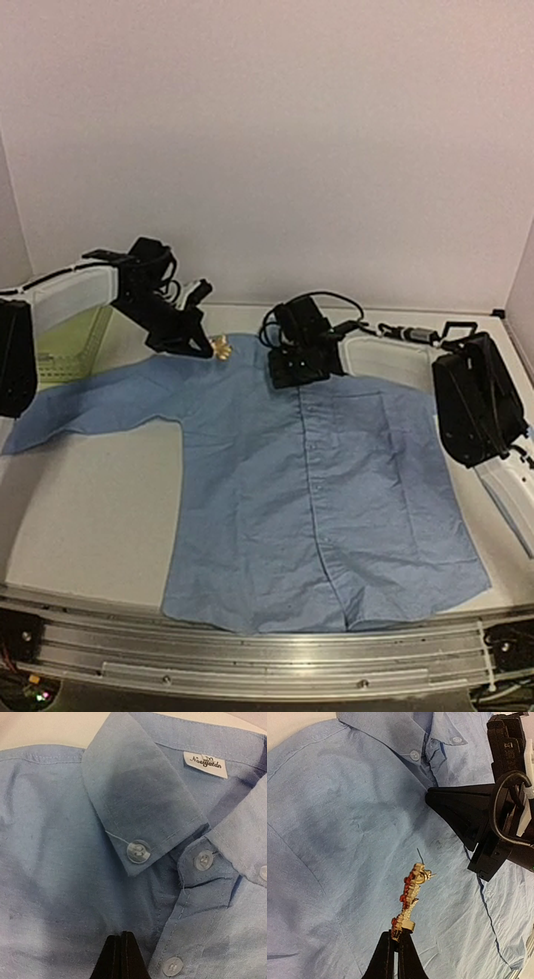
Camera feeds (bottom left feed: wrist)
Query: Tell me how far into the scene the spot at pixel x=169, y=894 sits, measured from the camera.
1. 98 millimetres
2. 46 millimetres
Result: 1
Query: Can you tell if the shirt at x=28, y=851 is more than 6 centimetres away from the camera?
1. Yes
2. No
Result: 1
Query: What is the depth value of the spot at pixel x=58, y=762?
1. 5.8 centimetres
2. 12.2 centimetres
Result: 2
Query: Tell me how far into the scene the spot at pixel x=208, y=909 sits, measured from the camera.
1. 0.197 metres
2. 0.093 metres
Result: 2
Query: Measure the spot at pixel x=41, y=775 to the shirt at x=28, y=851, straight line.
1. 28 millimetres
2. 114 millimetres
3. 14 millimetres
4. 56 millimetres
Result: 4
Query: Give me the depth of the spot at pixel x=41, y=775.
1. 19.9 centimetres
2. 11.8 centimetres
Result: 2
